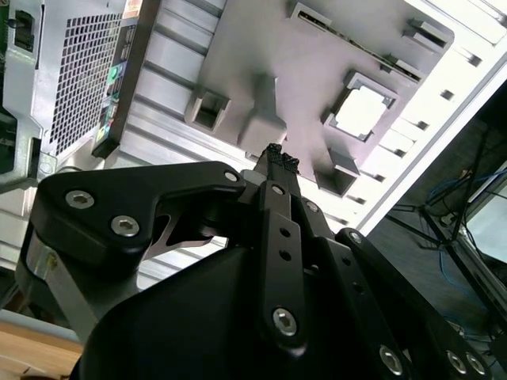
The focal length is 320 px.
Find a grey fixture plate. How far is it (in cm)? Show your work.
Location: (257, 39)
Edges: (217, 28), (402, 110)
Size in the image = √((402 - 217)² + (110 - 28)²) = 202 px
Real size ≈ 21.6 cm
Depth = focal length × real size / size in the image = 320 × 21.6 / 202 = 34.2 cm
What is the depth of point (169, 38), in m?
0.323
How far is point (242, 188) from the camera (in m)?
0.116
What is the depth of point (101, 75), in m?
0.274
